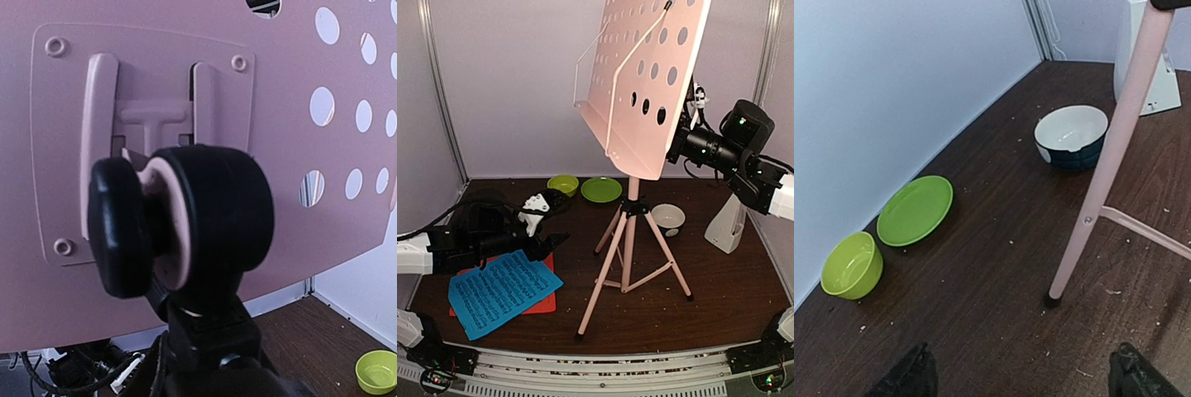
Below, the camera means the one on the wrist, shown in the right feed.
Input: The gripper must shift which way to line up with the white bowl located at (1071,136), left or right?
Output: right
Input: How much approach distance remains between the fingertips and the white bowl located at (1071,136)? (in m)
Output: 0.425
